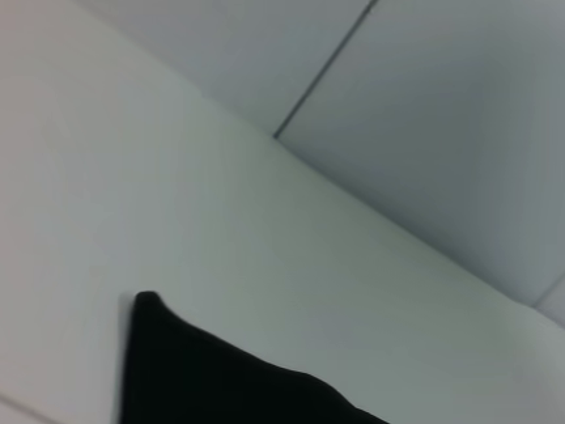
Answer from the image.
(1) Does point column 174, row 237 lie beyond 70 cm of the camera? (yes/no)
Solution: No
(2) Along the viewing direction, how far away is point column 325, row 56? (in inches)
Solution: The depth is 32.6 in.
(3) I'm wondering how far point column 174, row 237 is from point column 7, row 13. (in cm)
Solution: Just about 28.7 cm.
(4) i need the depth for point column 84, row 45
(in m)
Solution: It's 0.718 m away.
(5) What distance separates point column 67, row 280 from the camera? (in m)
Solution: Maybe 0.375 m.
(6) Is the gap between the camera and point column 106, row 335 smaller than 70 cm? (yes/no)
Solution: Yes
